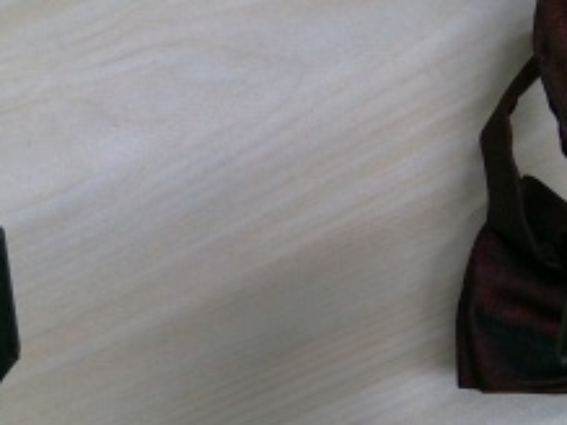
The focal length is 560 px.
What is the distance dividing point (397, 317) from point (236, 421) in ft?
0.170

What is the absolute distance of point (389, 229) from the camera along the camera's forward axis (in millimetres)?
158

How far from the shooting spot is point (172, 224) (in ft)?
0.517

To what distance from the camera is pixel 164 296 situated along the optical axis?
0.154 m

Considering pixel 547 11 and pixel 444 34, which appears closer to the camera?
pixel 547 11

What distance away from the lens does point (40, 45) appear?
0.547 feet

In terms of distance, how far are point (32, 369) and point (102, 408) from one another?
2.3cm

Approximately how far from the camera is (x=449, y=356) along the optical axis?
152mm

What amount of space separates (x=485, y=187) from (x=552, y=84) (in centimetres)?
3.2

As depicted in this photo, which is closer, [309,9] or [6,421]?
[6,421]

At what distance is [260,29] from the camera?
16.8cm

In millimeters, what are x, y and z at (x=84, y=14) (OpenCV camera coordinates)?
(-60, -59, 169)

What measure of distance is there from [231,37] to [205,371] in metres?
0.096

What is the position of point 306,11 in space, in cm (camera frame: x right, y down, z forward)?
(0.6, -5.8, 16.9)

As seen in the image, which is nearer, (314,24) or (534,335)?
(534,335)

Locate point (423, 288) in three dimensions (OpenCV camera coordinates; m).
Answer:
(0.038, 0.021, 0.155)

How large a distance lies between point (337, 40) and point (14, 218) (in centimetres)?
10.7

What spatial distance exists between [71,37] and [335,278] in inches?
4.15

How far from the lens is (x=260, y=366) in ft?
0.495

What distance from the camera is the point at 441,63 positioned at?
0.547 ft

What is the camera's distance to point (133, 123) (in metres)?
0.163
